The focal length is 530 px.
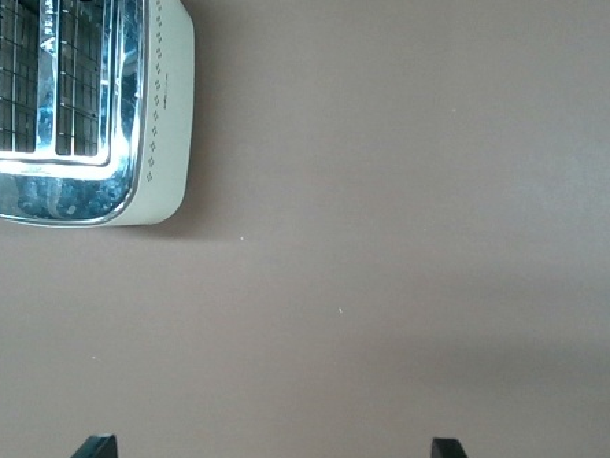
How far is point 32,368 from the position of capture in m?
0.618

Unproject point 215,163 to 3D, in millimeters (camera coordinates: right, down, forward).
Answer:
(-101, -73, 608)

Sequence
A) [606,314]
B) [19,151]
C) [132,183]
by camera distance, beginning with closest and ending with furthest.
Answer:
[132,183], [19,151], [606,314]

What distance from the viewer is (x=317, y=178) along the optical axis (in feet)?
1.982

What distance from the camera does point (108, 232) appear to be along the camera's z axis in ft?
2.013

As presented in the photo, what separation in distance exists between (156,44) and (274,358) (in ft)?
1.149

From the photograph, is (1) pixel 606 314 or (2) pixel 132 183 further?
(1) pixel 606 314

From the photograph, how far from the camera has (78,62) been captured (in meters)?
0.477

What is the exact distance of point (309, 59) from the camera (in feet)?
1.983

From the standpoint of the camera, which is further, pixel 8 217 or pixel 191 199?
pixel 191 199

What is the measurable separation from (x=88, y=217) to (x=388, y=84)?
0.349 metres

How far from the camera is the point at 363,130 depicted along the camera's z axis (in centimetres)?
60.2

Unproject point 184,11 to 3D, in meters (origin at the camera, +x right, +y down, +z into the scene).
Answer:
(-0.122, -0.218, 0.552)

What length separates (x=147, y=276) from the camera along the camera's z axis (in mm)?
612

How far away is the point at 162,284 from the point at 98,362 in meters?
0.122

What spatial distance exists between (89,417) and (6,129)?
346 mm

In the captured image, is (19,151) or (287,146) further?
(287,146)

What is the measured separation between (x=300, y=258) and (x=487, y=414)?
0.282 meters

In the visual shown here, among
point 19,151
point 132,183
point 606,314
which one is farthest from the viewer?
point 606,314

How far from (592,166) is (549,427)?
0.988 ft

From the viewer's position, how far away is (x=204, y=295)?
2.000ft

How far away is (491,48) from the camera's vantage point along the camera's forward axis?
597 millimetres

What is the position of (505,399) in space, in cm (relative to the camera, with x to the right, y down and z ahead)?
(23.2, 19.7, 59.8)
